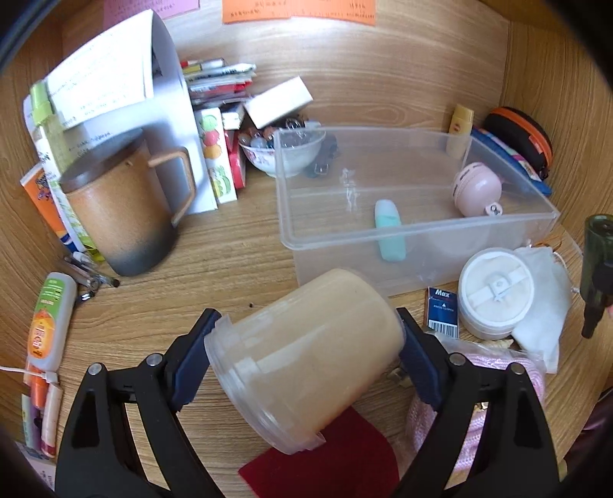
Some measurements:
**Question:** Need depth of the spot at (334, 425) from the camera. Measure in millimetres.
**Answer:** 100

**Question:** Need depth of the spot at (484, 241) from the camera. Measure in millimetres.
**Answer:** 132

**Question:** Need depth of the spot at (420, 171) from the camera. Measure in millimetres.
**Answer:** 261

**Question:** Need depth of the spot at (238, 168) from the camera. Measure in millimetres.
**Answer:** 233

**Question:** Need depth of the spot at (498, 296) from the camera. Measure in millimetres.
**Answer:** 118

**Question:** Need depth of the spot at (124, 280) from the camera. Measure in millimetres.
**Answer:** 177

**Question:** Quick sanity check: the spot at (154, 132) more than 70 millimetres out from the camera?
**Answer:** Yep.

